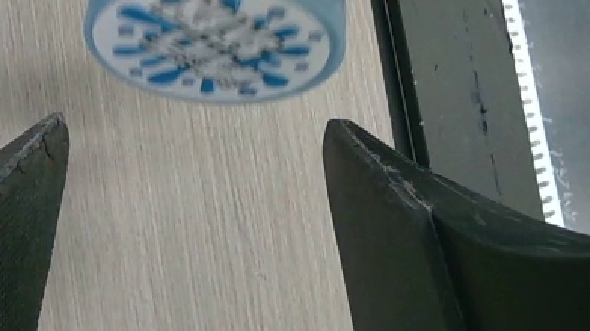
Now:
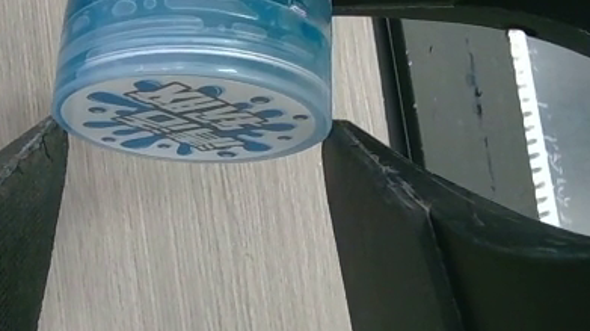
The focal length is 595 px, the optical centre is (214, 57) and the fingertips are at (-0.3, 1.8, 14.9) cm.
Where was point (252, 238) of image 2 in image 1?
[265, 258]
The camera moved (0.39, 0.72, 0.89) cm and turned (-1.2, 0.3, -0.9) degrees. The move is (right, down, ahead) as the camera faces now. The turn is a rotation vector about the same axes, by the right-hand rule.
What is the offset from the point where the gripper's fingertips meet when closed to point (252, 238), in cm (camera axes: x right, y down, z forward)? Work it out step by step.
In image 1: (265, 258)
Lens distortion: small
With the camera's turn undone = (265, 258) rotated by (1.2, -0.3, 0.9) degrees = (258, 245)
Shift in y = 245 - 238 = 7 px, too small to triangulate
Depth by eye: about 34.2 cm
Right of the camera = (x - centre x) * depth / focal length = (252 - 214) * 34.2 / 595 = 2.2 cm
Down from the camera = (y - centre y) * depth / focal length = (238 - 57) * 34.2 / 595 = 10.4 cm
From the fingertips = (right, down, depth) - fingertips = (2.2, 10.4, 34.2) - (-0.3, 1.8, 14.9) = (2.5, 8.6, 19.3) cm
Between the fingers? no
